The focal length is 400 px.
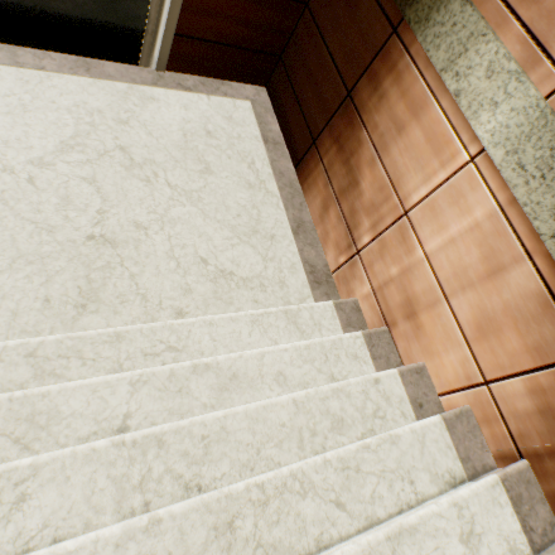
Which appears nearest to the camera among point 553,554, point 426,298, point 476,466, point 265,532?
point 265,532

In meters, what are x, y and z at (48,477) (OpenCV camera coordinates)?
(-0.80, 0.69, 1.46)

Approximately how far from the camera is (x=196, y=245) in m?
2.71

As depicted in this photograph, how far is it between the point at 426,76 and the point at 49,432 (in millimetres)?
2533

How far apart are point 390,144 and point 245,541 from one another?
2.17m

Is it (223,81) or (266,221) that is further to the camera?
(223,81)

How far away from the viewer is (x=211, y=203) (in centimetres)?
291

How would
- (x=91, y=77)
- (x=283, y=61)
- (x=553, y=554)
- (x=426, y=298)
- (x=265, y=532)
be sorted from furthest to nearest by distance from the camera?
1. (x=283, y=61)
2. (x=91, y=77)
3. (x=426, y=298)
4. (x=553, y=554)
5. (x=265, y=532)

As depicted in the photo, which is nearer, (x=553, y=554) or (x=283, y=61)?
(x=553, y=554)

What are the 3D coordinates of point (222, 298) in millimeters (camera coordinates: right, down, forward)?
(-361, 126, 2630)

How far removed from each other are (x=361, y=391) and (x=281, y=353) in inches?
17.8

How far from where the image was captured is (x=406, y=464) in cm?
189

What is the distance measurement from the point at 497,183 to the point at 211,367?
5.41ft

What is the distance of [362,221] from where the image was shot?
2761mm

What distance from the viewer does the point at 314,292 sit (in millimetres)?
2972

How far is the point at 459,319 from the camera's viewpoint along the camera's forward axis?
219 cm

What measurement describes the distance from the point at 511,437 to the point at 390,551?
896mm

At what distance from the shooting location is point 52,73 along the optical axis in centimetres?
279

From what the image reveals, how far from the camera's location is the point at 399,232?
8.17 feet

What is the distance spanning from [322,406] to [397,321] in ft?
2.76

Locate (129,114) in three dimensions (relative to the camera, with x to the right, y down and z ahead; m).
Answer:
(-1.13, -1.25, 2.93)

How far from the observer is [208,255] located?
2719mm

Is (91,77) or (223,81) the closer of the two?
(91,77)
